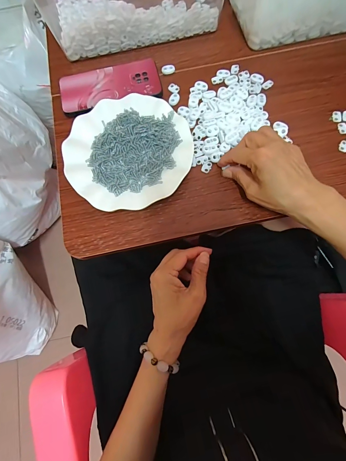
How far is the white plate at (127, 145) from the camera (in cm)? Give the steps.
Opposite edges: (61, 150), (193, 150)
Actual size across the view ~ 19.7 cm
Size in the image = 193 - 61 = 132 px
Focal length ~ 250 px
Depth = focal length * actual size / size in the image = 250 * 19.7 / 132 = 37.3 cm
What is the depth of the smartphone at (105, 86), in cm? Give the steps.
Opposite edges: (60, 99), (158, 75)
Actual size across the view ~ 16.6 cm
Size in the image = sqrt((158 - 60)**2 + (99 - 75)**2) = 101 px
Depth = focal length * actual size / size in the image = 250 * 16.6 / 101 = 41.1 cm
